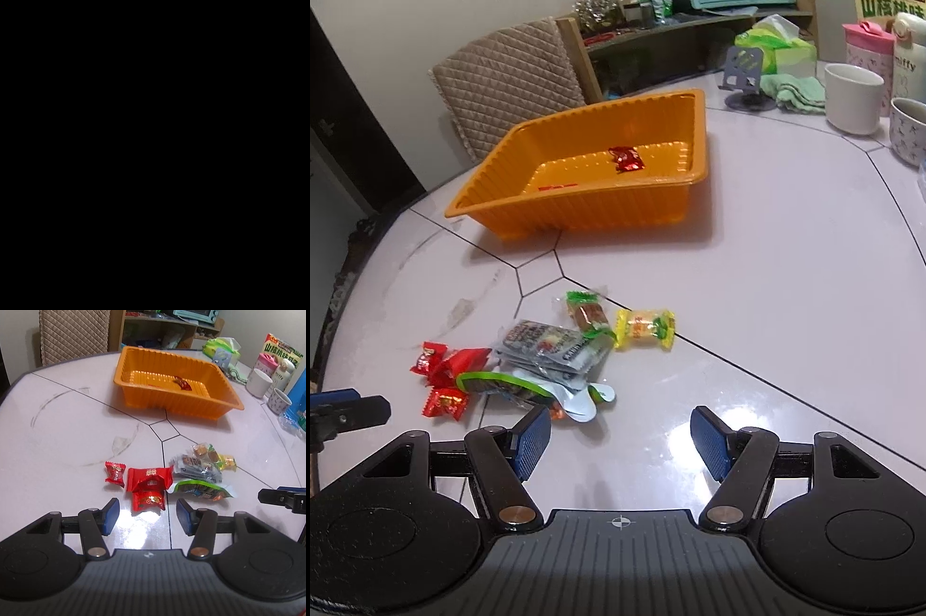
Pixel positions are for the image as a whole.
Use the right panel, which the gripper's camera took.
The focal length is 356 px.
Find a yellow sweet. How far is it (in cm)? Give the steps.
Position in the image: (645, 327)
Edges: (614, 329), (674, 329)
Size in the image = 674 - 614 = 60 px
Actual size ≈ 4.6 cm
Distance from the camera = focal length · actual size / size in the image = 356 · 4.6 / 60 = 27.3 cm
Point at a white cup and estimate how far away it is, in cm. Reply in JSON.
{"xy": [852, 96], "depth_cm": 29.5}
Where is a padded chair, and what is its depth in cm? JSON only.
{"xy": [511, 75], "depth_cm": 87.8}
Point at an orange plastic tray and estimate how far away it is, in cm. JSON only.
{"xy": [573, 208], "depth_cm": 32.7}
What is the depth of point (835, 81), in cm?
29.9
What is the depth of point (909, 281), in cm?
22.5
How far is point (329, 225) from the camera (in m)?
1.980
